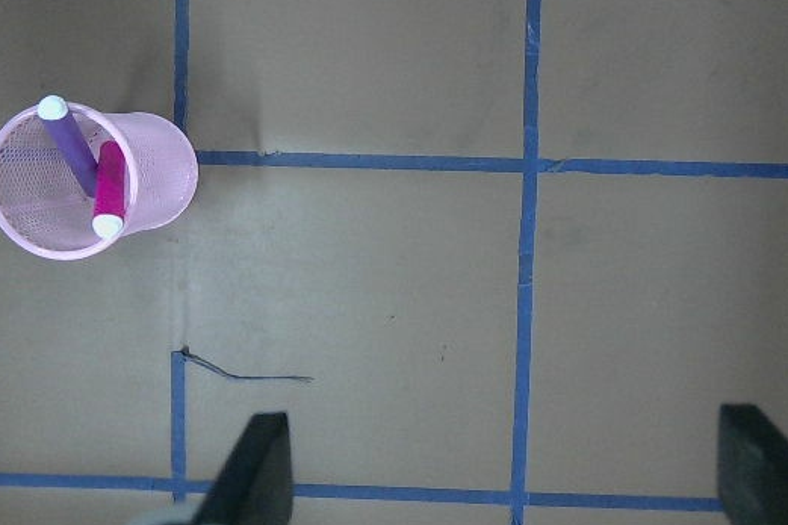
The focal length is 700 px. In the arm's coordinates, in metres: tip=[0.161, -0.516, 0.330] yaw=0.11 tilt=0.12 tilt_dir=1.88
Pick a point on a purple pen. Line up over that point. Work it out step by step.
Purple pen: at (68, 144)
Spot straight below the gripper: (479, 254)
Offset right in the picture ≈ -0.234 m
Offset up in the picture ≈ 0.079 m
Picture right, in the arm's axes = (cos(yaw), sin(yaw)) = (cos(0.11), sin(0.11)) = (0.994, 0.110)
Picture up, in the arm's axes = (-sin(yaw), cos(yaw)) = (-0.110, 0.994)
Move = offset right × picture right + offset up × picture up = -0.234 × (0.994, 0.110) + 0.079 × (-0.110, 0.994) = (-0.241, 0.053) m
New position = tip + move = (0.161, -0.516) + (-0.241, 0.053) = (-0.080, -0.463) m
Length of the move = √((-0.241)² + 0.053²) = 0.247 m
Already lined up (within 0.02 m)? 0.247 ≥ 0.02, so no
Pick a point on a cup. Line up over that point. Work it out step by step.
Cup: at (156, 173)
Spot straight below the gripper: (479, 254)
Offset right in the picture ≈ -0.195 m
Offset up in the picture ≈ 0.062 m
Picture right, in the arm's axes = (cos(yaw), sin(yaw)) = (cos(0.11), sin(0.11)) = (0.994, 0.110)
Picture up, in the arm's axes = (-sin(yaw), cos(yaw)) = (-0.110, 0.994)
Move = offset right × picture right + offset up × picture up = -0.195 × (0.994, 0.110) + 0.062 × (-0.110, 0.994) = (-0.201, 0.040) m
New position = tip + move = (0.161, -0.516) + (-0.201, 0.040) = (-0.040, -0.476) m
Length of the move = √((-0.201)² + 0.040²) = 0.205 m
Already lined up (within 0.02 m)? 0.205 ≥ 0.02, so no
